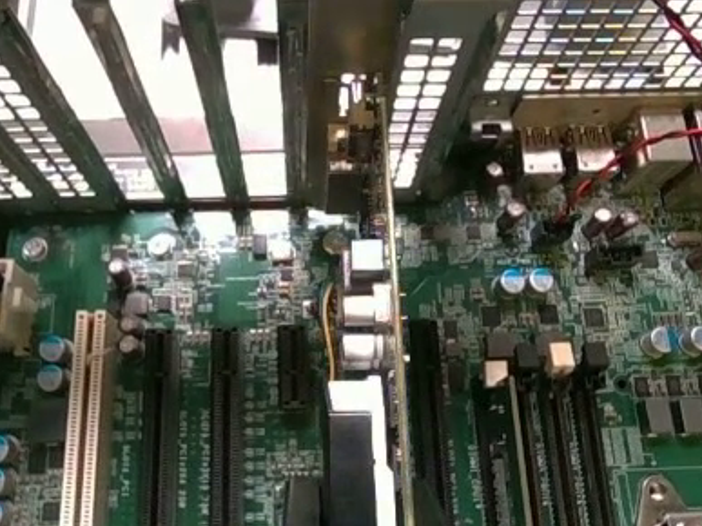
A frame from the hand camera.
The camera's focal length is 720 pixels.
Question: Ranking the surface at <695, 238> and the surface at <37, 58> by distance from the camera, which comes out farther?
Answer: I'd go with the surface at <695, 238>.

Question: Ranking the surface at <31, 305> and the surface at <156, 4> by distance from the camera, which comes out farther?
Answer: I'd go with the surface at <31, 305>.

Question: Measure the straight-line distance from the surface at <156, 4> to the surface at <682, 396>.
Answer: Around 7.6in.

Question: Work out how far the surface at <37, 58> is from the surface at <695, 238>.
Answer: It's about 8.3in.

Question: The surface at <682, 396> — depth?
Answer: Estimated at 9.0in.

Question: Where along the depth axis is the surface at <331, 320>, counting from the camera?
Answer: Roughly 9.0in from the viewpoint.

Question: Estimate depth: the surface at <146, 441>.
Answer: About 8.5in.

